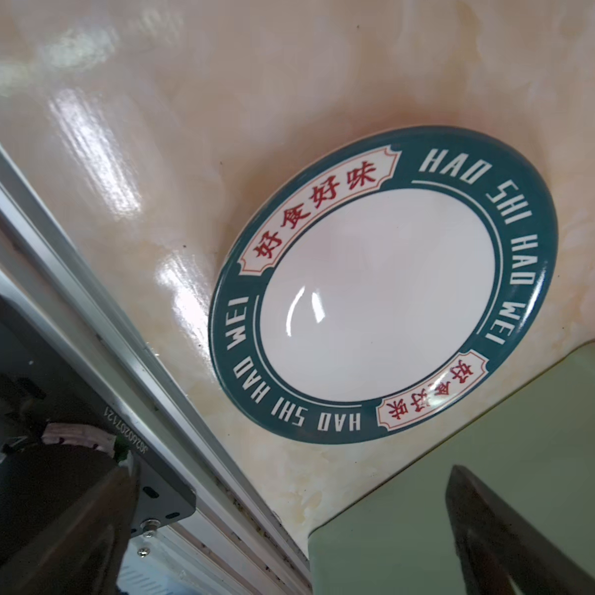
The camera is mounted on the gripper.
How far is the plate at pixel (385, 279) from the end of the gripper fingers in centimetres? Approximately 10.6 cm
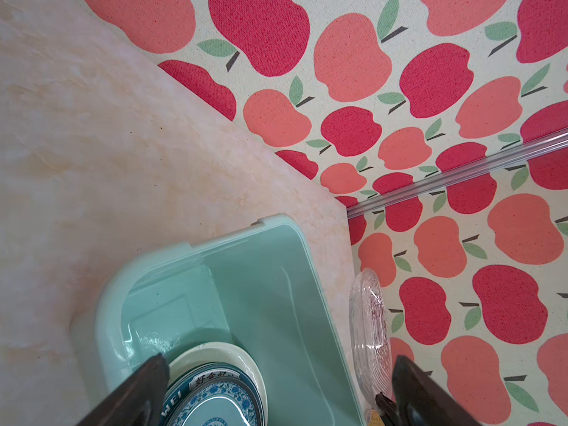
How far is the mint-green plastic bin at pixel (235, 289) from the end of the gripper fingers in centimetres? Approximately 33.6 cm
